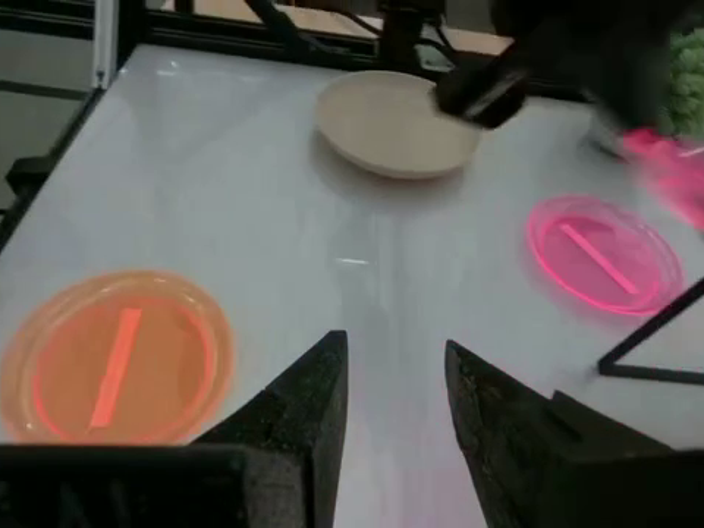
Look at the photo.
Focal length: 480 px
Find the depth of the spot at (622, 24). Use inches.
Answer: About 8 in.
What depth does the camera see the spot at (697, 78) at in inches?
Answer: 20 in or so.
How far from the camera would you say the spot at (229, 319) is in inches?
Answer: Approximately 15 in.
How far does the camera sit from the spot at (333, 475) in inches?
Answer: 3 in.
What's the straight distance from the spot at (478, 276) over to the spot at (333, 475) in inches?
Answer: Around 15 in, point to point.
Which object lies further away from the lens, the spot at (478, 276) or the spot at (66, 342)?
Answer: The spot at (478, 276) is farther.
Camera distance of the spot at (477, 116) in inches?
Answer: That's 12 in.
